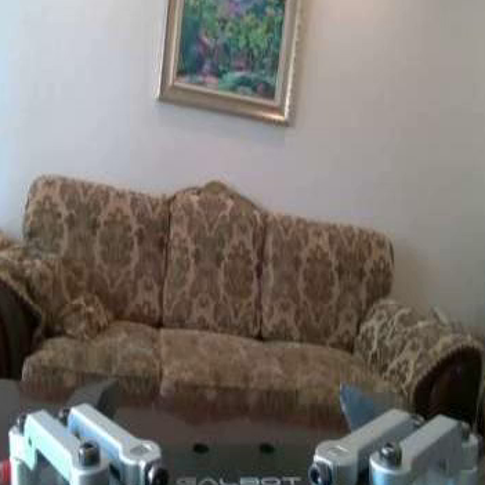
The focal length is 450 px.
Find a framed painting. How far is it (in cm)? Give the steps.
Location: (234, 13)
Edges: (166, 30), (296, 43)
Size in pixels = √((296 - 166)² + (43 - 30)²) = 131 px
Real size ≈ 76.9 cm
Depth = focal length · real size / size in pixels = 450 · 76.9 / 131 = 264.2 cm
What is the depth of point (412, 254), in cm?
286.0
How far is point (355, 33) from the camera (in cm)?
273.7
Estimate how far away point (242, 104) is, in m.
2.672
